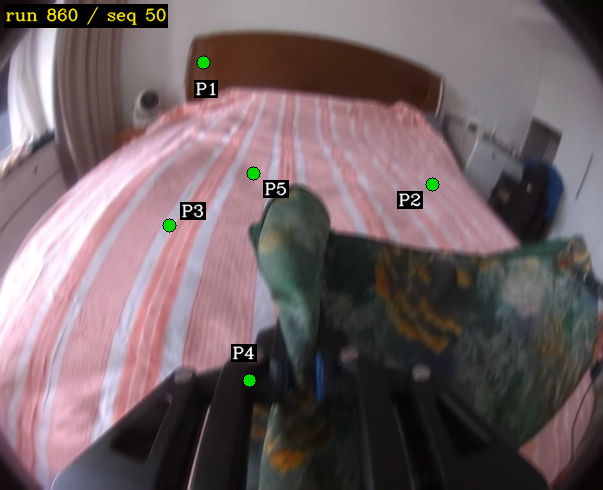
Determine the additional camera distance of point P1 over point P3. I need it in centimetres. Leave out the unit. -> 67.1
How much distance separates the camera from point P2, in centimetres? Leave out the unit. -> 81.5
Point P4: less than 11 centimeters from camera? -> Yep
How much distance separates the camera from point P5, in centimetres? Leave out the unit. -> 63.4
